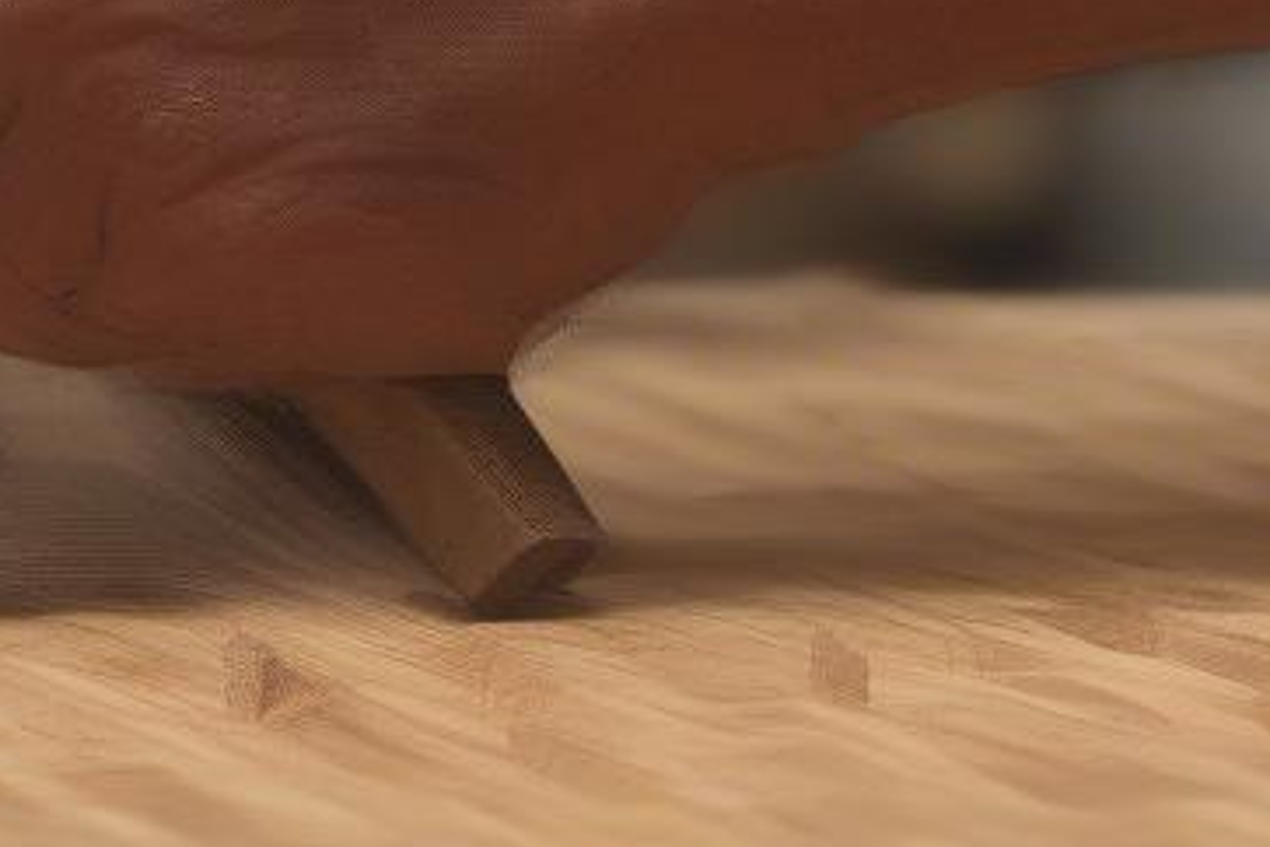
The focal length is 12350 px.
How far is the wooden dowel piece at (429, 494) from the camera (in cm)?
129.2
